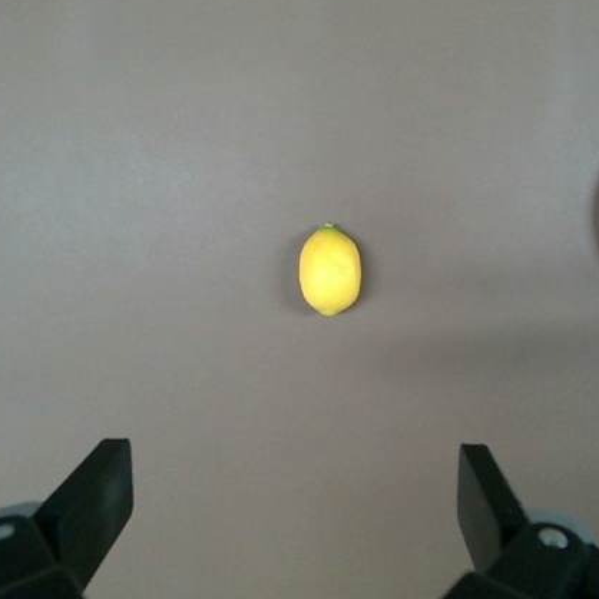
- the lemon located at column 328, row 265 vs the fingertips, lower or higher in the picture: higher
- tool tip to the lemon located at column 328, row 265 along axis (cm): 38
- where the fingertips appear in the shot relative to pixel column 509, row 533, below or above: above
